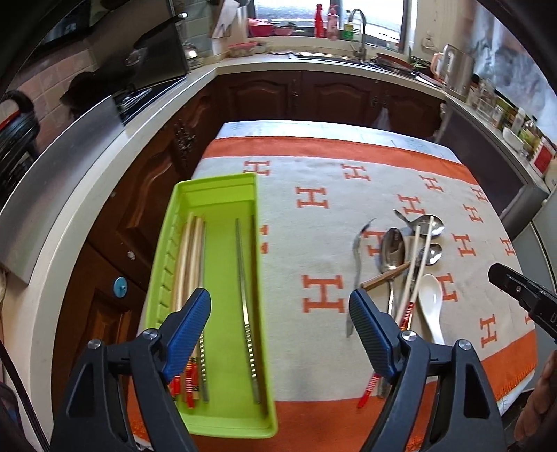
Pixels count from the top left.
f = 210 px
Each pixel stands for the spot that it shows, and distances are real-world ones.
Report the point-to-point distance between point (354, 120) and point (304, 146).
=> 64.6 centimetres
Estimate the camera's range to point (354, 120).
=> 84.3 centimetres
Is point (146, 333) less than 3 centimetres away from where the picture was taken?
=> no
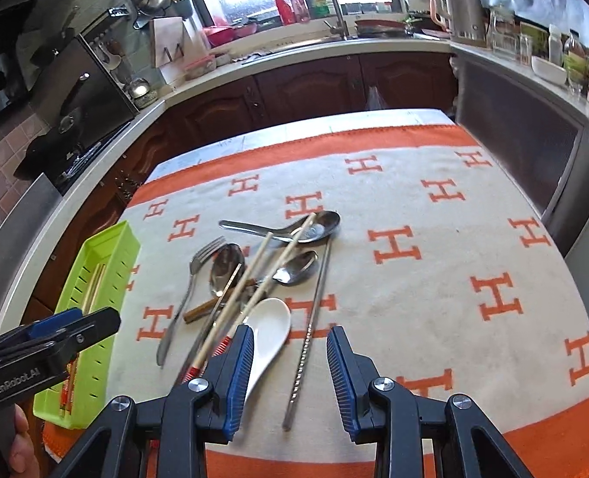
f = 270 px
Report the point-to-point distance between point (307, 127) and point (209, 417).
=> 51.0 centimetres
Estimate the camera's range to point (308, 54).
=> 73.8 centimetres
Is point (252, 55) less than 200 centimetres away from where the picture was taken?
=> yes
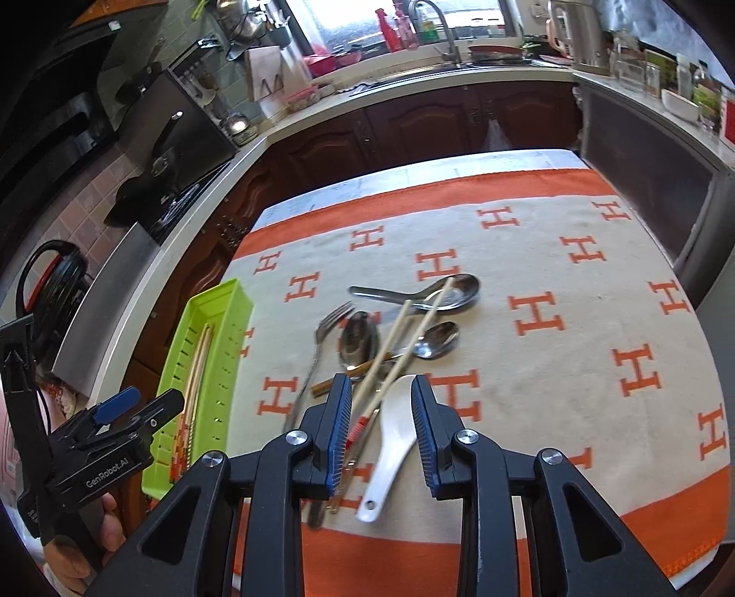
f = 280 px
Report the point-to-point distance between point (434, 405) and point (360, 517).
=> 11.8 centimetres
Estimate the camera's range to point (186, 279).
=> 49.7 centimetres
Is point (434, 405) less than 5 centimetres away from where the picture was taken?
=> no
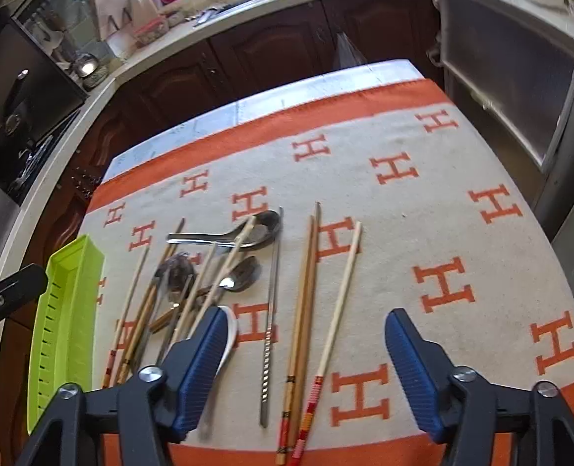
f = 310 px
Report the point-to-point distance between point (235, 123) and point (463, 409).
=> 51.7 centimetres
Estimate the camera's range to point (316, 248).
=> 29.6 centimetres
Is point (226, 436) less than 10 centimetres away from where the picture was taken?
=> no
